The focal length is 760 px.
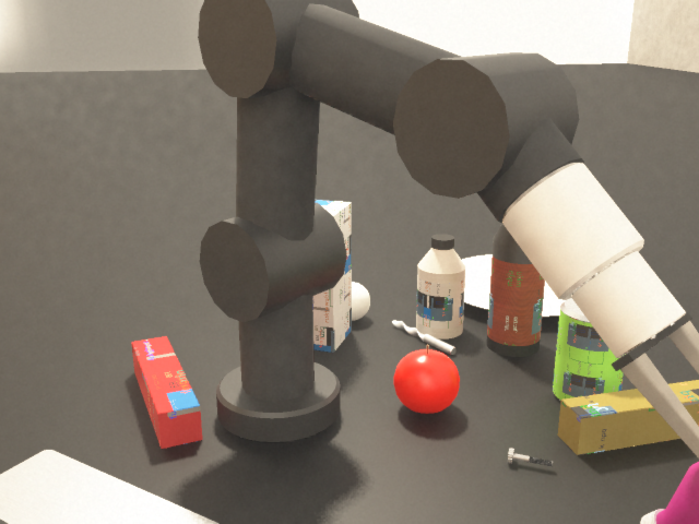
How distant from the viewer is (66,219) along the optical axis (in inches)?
61.61

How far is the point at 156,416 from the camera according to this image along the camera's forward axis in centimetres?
75.9

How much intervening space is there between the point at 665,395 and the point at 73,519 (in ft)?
1.568

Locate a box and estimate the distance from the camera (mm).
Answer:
(635, 418), 749 mm

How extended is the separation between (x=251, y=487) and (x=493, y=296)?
0.405 meters

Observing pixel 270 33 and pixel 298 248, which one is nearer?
pixel 270 33

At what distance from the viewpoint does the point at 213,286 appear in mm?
759

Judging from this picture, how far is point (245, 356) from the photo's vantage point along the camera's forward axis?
78.1 centimetres

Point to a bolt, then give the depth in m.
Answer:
(526, 459), 0.725 m

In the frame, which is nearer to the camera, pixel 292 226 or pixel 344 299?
pixel 292 226

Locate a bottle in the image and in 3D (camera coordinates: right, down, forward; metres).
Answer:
(513, 299), at (0.202, 0.046, 0.932)

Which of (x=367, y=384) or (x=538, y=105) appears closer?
(x=538, y=105)

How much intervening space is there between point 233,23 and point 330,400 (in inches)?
15.00

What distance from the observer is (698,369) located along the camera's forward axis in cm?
54.8

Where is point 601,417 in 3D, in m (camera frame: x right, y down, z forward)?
(0.245, 0.152, 0.737)

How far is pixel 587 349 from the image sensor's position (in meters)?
0.802

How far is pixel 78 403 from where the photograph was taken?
84.9 centimetres

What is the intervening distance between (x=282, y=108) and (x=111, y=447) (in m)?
0.378

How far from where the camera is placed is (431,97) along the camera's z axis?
1.813 ft

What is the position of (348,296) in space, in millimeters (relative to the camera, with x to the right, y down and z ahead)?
(-1, 45, 1005)
